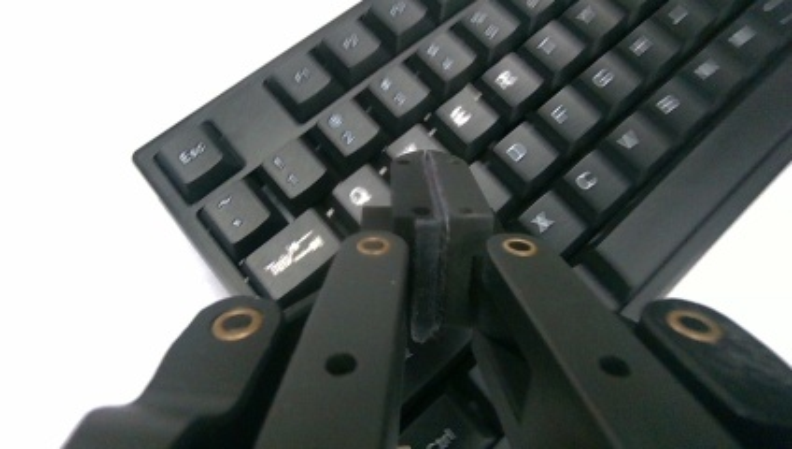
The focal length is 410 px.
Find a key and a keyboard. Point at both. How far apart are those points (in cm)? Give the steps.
Key: at (284, 266), depth ≈ 10.2 cm
Keyboard: at (606, 105), depth ≈ 12.0 cm
Gap in the image plane ≈ 10.1 cm
Depth gap = 12.0 − 10.2 = 1.8 cm
Distance = √(gap in the image plane² + depth gap²) = √(10.1² + 1.8²) = 10.3 cm
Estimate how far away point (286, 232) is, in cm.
10.5
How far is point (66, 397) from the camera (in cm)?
10.9
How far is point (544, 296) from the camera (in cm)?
6.3
